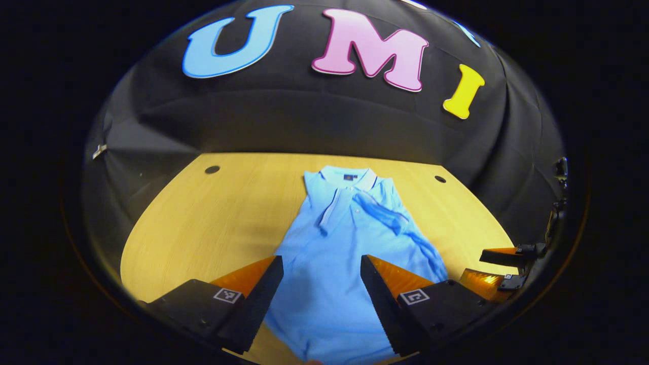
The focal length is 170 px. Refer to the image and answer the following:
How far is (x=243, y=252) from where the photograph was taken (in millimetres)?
226

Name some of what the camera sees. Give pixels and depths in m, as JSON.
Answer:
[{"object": "wooden table", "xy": [202, 218], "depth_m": 0.265}, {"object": "light blue polo shirt", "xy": [334, 238], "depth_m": 0.272}]

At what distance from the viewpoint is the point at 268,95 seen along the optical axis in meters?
0.359

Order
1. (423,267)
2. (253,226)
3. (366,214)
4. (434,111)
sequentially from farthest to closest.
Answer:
1. (434,111)
2. (366,214)
3. (253,226)
4. (423,267)

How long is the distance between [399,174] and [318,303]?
18.83 inches

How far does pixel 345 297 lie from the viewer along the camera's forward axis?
0.180 metres

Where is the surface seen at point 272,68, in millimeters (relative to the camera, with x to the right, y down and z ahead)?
(-140, -339, 294)

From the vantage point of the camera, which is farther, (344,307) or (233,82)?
(233,82)

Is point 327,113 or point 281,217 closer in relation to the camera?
point 281,217

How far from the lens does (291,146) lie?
1.726ft

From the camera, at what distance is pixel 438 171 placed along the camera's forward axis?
0.582m

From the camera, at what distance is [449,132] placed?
0.498 metres

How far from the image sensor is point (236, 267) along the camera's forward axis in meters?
0.198

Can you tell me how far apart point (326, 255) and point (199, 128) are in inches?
22.40

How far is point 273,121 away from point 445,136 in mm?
650

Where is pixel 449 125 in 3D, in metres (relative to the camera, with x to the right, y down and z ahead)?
(0.490, -0.276, 0.475)

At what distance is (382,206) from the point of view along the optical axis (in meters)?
0.314

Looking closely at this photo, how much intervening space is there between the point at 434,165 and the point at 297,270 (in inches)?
28.36
